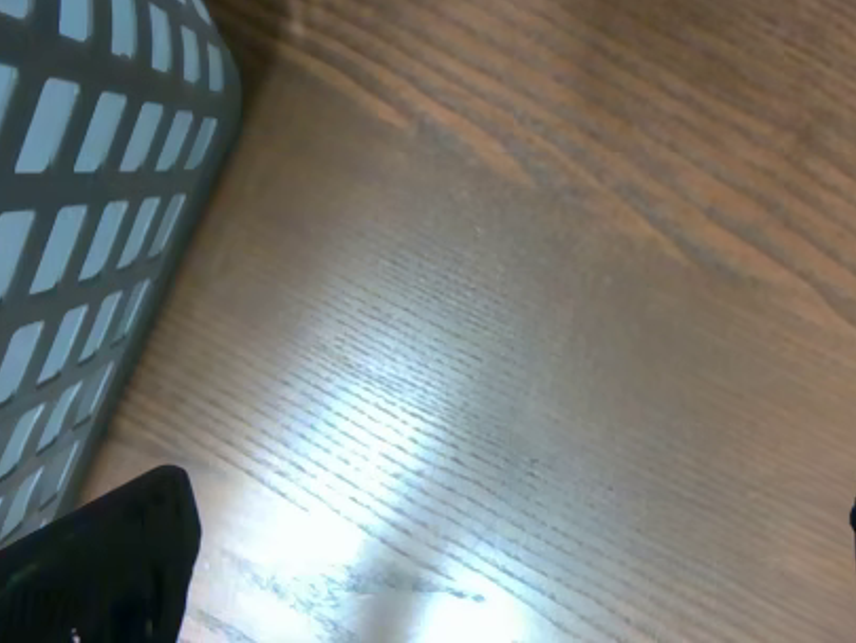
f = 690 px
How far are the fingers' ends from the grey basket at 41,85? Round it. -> 6 in
